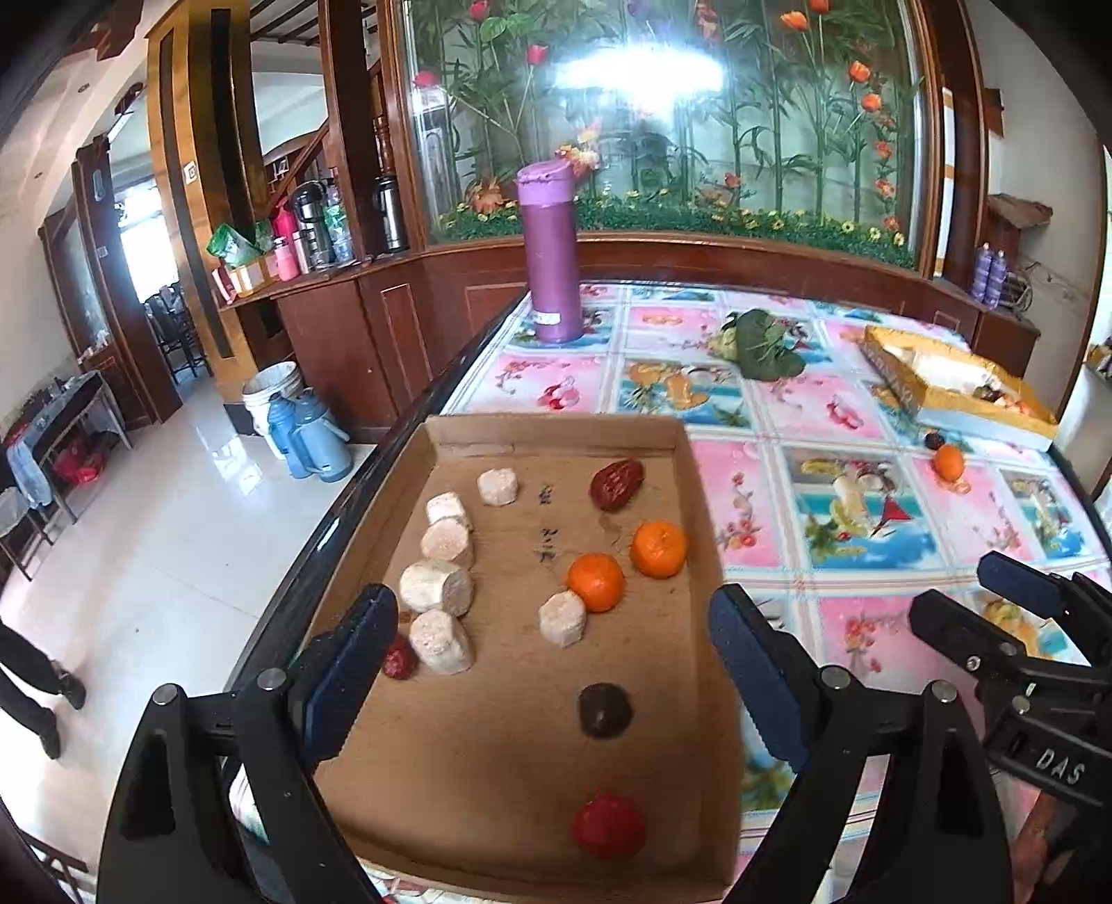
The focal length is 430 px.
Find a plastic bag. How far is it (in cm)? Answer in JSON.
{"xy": [229, 246], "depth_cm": 117.6}
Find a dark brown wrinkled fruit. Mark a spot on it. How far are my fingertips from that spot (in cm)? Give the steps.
Where the fingertips would meet: at (553, 579), depth: about 13.1 cm
Dark brown wrinkled fruit: at (616, 485), depth: about 27.2 cm
Forward = object depth - fingertip depth = 27.2 - 13.1 = 14.1 cm
Right of the fingertips: about 4.0 cm
Down from the fingertips: about -2.4 cm
Straight-line distance = sqrt(forward^2 + right^2 + down^2) = sqrt(14.1^2 + 4.0^2 + (-2.4)^2) = 14.9 cm
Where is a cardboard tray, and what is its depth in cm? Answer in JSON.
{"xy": [457, 783], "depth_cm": 15.7}
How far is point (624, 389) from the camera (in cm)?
41.0
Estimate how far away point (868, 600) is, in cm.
20.6
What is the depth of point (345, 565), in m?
0.22
